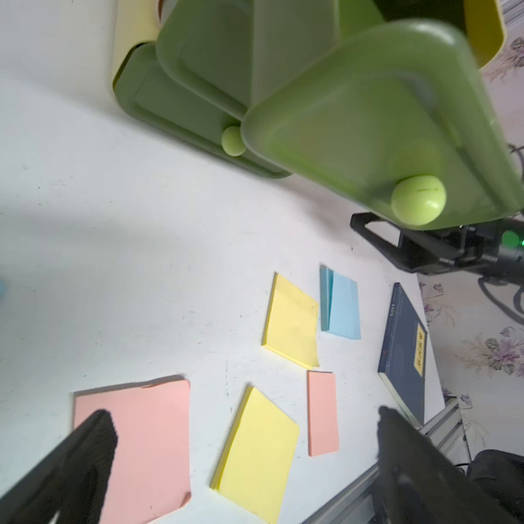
Tell me whether the light blue sticky note at (338, 290) needs to go down or up in the image to reach the pink note at (324, 440). -> Down
Considering only the image, should the pink note at (324, 440) be slid left or right to align with the gripper? -> Left
Moving 0.07 m along the pointing direction, do the gripper's fingertips overshoot the pink note at (324, 440)? -> No
If the gripper were moved 0.1 m forward, would its fingertips pass beyond the light blue sticky note at (338, 290)? -> No
Which sideways direction, as seen in the image, moves the gripper toward the light blue sticky note at (338, 290)? -> Right
